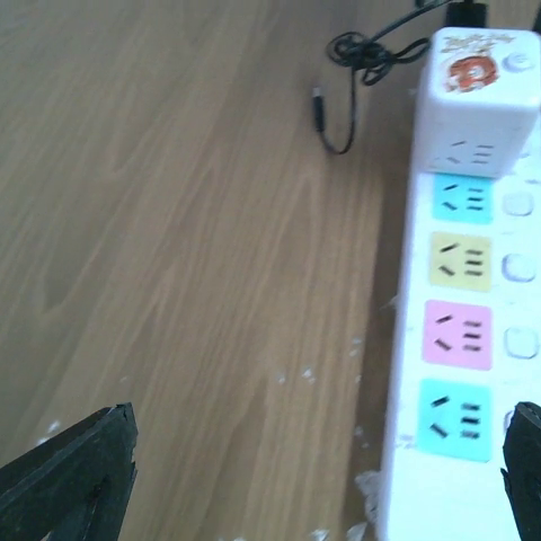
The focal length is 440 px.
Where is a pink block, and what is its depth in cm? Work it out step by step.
Pixel: (457, 329)
Edge pixels: (424, 332), (492, 338)
Size in the image = √((492 - 424)² + (338 - 332)²) = 68 px
True size ≈ 3.3 cm
Depth = focal length · true size / size in the image = 440 · 3.3 / 68 = 21.4 cm
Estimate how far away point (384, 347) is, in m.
0.253
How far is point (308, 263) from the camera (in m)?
0.280
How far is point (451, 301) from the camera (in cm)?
23.0
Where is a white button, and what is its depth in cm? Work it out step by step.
Pixel: (522, 338)
Edge pixels: (505, 343), (538, 343)
Size in the image = 538 - 505 = 33 px
True size ≈ 1.6 cm
Depth = focal length · true size / size in the image = 440 · 1.6 / 33 = 21.3 cm
